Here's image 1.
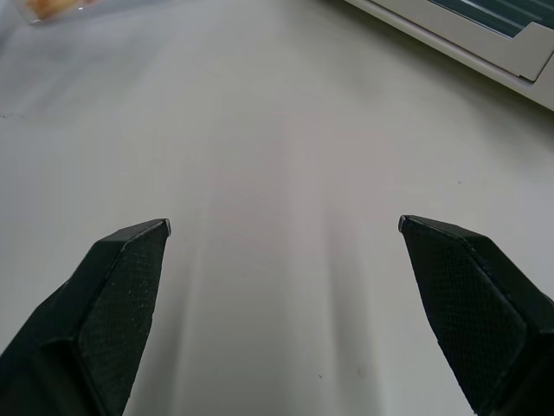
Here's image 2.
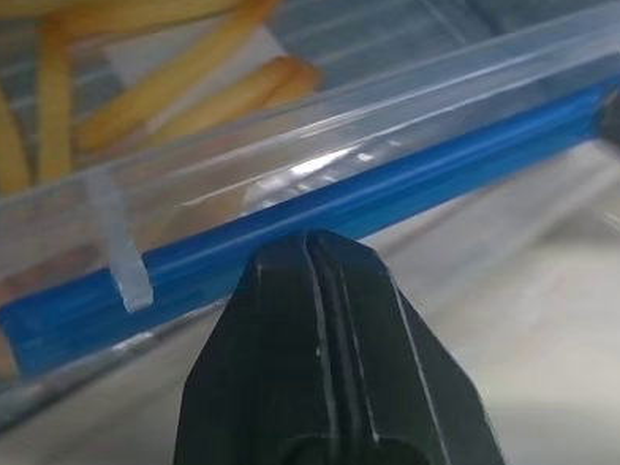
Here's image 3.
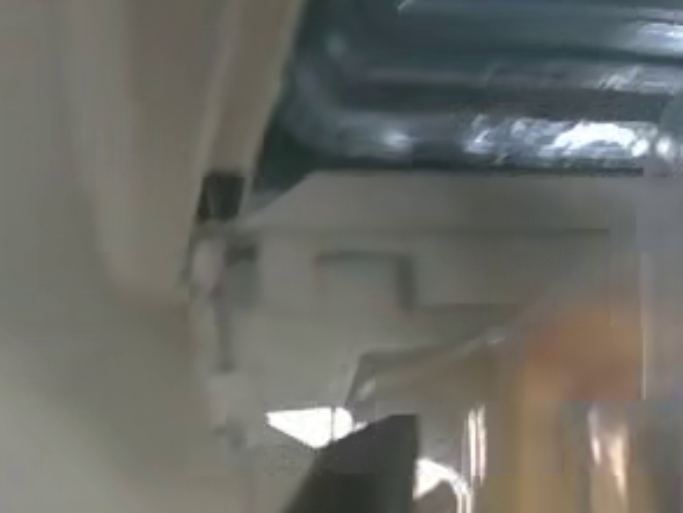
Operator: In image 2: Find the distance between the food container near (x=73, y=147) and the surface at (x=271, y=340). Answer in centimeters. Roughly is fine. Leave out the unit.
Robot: 12
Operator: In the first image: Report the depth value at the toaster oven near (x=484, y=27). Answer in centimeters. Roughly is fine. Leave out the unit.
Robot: 21
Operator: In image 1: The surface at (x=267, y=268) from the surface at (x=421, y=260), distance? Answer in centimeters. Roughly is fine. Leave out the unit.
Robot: 10
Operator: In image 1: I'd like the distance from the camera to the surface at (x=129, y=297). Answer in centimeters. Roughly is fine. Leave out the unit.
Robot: 7
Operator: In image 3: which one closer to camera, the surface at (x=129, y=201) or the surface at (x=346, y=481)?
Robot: surface at (x=346, y=481)
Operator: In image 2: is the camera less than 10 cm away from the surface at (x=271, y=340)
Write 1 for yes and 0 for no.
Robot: 1
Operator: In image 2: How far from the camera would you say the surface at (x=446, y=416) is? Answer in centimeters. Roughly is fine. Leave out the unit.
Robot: 6
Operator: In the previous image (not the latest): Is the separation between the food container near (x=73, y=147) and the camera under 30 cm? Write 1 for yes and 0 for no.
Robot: 1
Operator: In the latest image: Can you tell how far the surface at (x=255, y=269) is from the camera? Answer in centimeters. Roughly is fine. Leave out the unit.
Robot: 16
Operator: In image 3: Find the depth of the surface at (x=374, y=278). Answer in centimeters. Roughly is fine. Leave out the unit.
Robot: 16
